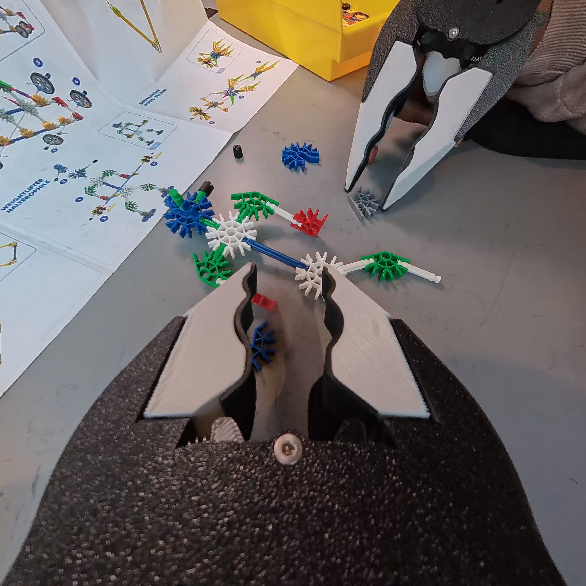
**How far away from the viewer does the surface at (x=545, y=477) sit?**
0.134 m.

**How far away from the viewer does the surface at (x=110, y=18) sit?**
0.262 m.

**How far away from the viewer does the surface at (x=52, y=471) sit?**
0.132 m.

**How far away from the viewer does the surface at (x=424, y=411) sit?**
0.063 m.

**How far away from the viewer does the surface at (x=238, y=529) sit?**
0.041 m.

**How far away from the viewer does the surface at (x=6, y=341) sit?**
0.165 m.

